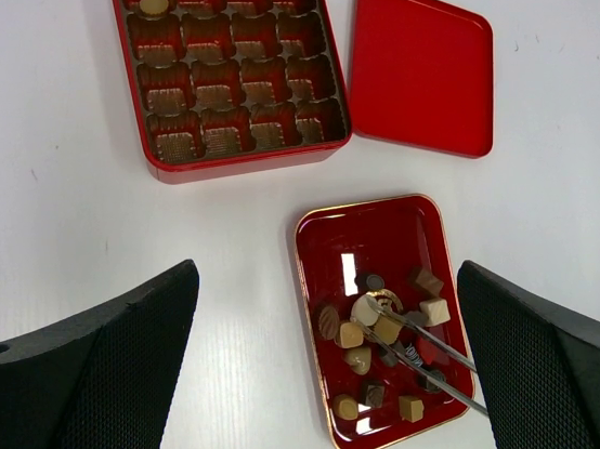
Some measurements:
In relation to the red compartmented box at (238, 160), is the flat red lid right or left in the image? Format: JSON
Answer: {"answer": "right"}
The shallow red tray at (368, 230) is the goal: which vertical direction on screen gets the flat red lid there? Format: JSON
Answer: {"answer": "down"}
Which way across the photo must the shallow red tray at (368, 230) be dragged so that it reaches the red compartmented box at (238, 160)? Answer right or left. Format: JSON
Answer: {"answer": "left"}
